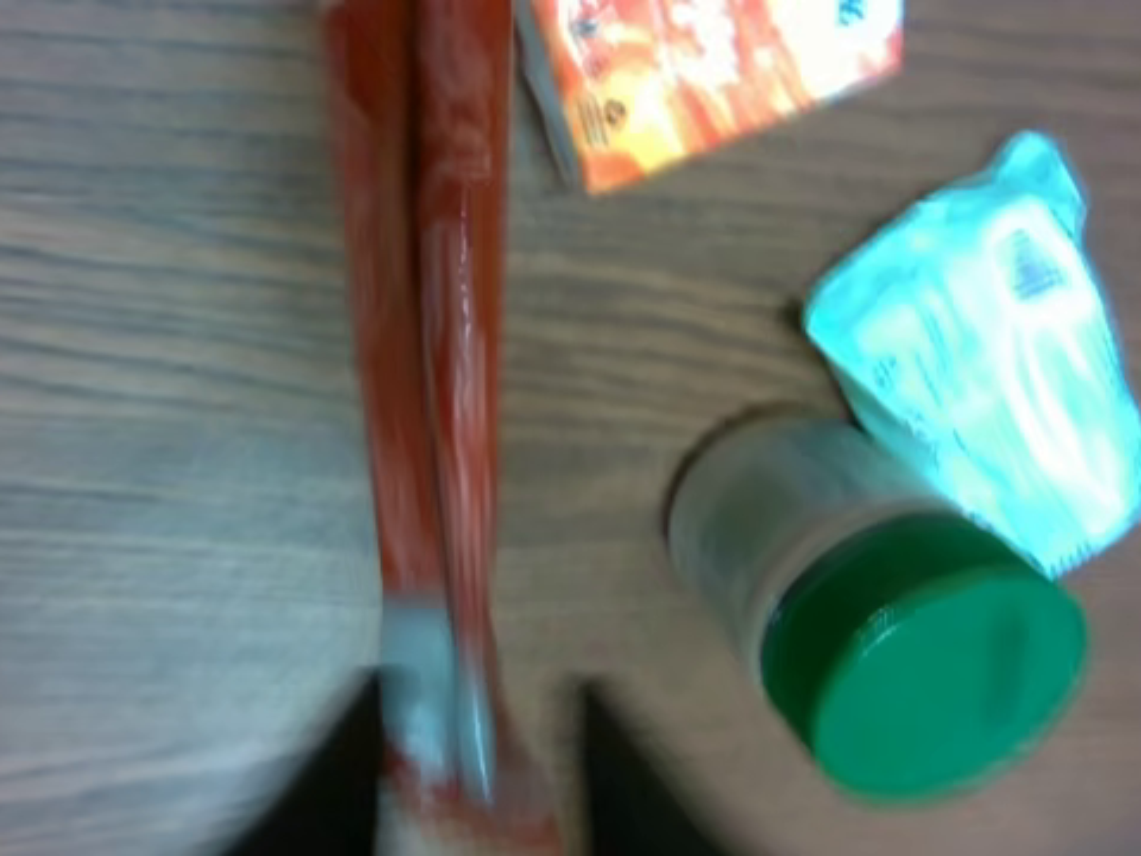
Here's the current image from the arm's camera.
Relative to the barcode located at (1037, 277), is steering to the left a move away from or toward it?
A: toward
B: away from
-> B
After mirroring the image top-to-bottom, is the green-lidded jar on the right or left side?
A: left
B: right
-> B
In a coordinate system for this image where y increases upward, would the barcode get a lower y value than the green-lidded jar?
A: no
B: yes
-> A
